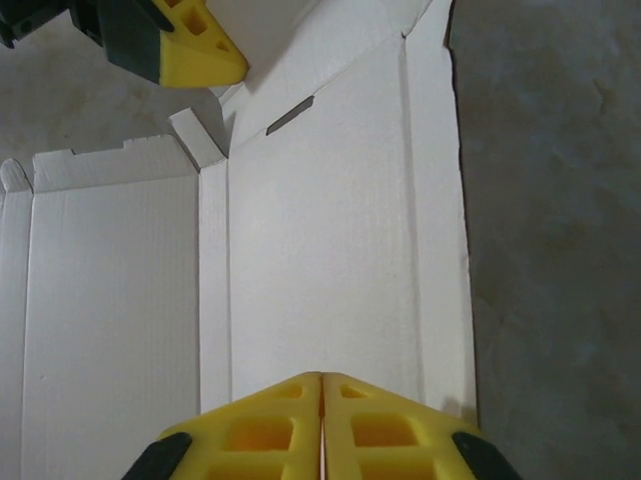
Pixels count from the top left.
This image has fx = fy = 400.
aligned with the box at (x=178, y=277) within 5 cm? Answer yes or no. No.
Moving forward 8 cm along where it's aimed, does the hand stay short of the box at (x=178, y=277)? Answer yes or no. Yes.
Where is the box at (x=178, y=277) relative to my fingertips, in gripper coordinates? 10.0 cm to the left; 6.9 cm down; 17.1 cm forward.
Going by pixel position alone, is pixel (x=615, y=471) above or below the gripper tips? Below.
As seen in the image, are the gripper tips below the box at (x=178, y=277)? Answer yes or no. Yes.
